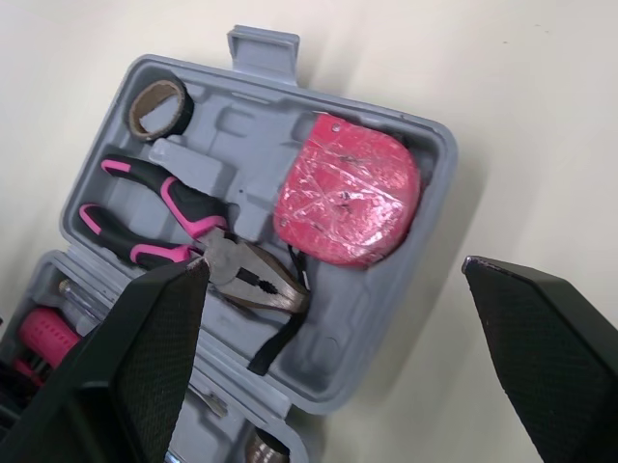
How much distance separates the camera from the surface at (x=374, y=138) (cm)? 15.8cm
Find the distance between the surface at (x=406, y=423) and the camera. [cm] 14.9cm
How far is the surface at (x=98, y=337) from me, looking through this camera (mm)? 61mm
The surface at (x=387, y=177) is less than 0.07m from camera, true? No
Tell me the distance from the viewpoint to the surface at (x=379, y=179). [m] 0.153m
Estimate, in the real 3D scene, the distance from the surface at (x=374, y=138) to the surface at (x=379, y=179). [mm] 19mm
